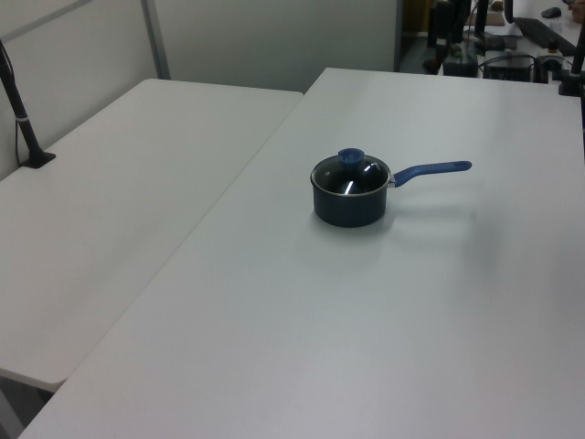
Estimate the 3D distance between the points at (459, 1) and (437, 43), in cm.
7.9
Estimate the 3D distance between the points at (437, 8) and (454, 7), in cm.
4.0
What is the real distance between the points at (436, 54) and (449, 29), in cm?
4.8
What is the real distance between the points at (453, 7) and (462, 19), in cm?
8.7
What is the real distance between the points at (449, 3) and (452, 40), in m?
0.15
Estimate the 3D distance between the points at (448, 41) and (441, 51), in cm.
2.1
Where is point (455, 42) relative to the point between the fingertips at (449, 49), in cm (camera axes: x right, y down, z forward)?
2.1, -2.3, 3.0
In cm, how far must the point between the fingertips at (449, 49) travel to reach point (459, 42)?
4.4
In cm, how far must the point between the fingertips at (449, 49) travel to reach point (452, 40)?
4.4
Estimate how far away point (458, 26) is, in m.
1.07
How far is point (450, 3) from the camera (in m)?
0.95
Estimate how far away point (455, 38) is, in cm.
108.4
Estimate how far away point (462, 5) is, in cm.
98.5
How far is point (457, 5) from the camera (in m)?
0.99
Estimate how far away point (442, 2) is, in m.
0.95
